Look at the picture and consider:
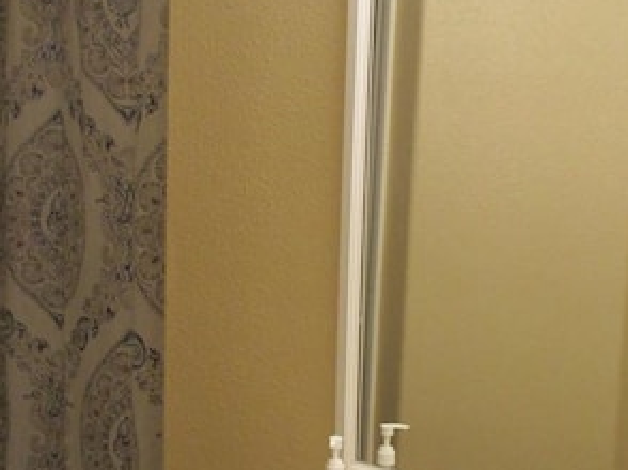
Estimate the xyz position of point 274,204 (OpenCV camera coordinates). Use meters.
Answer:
(-0.06, -0.04, 1.53)

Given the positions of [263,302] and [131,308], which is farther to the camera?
[131,308]

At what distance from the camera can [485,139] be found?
1359 millimetres

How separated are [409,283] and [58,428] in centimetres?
127

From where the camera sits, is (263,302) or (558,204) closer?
(558,204)

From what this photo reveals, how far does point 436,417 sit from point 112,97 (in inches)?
44.6

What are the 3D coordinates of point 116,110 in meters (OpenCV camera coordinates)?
(-0.41, -0.26, 2.21)

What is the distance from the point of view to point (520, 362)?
1340 millimetres

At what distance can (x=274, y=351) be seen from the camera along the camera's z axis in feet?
5.06

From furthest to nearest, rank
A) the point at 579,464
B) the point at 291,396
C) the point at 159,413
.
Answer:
1. the point at 159,413
2. the point at 291,396
3. the point at 579,464

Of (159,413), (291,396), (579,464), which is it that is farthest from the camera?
(159,413)

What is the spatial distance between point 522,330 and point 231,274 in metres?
0.48

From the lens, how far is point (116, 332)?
87.8 inches

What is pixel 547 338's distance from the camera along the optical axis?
1.31 meters

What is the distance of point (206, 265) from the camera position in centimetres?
163

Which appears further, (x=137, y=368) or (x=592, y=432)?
(x=137, y=368)

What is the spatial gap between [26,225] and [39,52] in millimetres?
386

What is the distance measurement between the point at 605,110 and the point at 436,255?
30cm

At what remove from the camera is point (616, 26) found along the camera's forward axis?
1.24m

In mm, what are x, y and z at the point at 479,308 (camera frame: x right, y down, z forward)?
(218, 98, 1374)

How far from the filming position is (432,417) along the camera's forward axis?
55.7 inches

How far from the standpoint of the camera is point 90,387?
228 centimetres

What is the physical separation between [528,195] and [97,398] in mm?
1275
